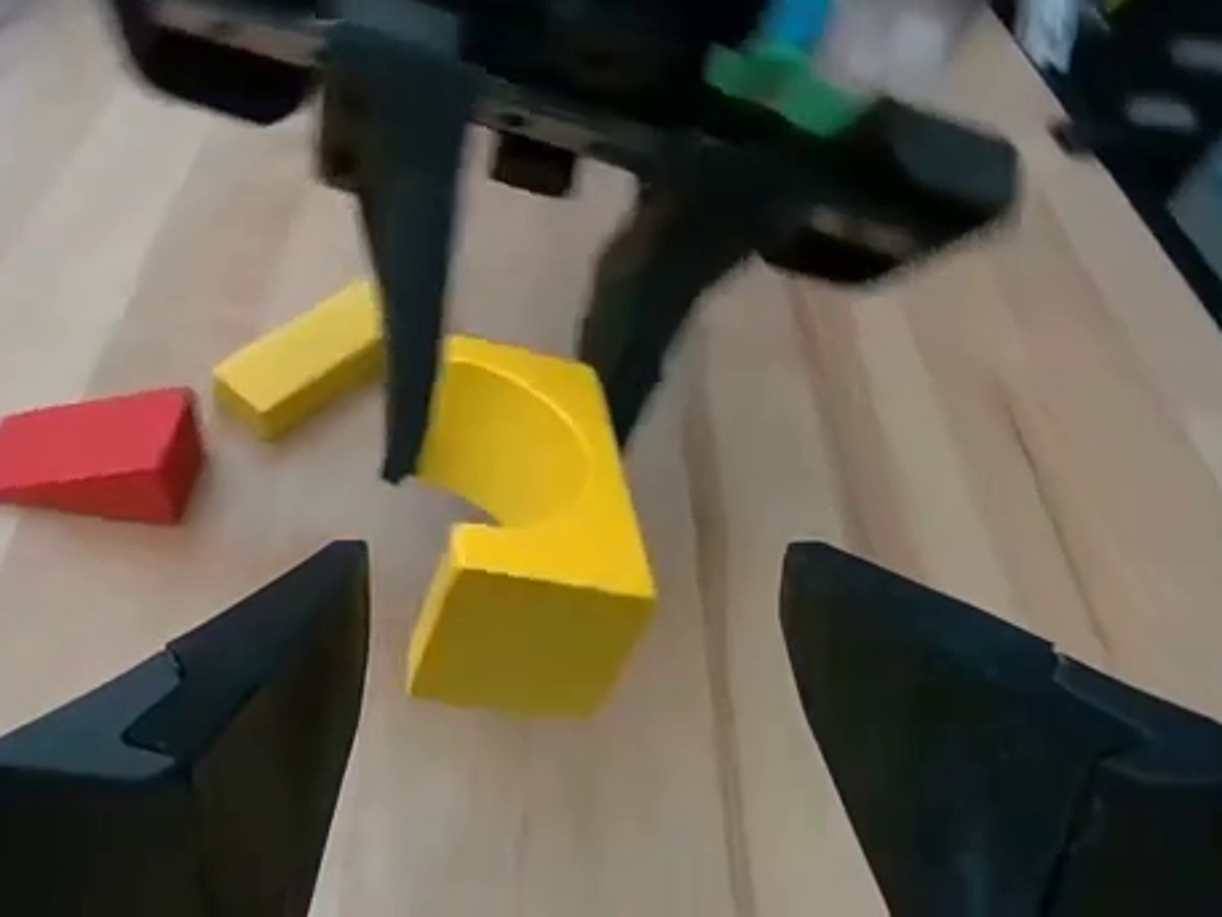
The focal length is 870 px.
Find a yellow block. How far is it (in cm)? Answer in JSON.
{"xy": [536, 610], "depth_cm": 11.9}
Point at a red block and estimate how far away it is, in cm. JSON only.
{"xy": [97, 458], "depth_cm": 22.5}
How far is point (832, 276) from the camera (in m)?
0.221
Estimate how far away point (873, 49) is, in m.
0.484
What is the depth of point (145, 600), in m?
0.221
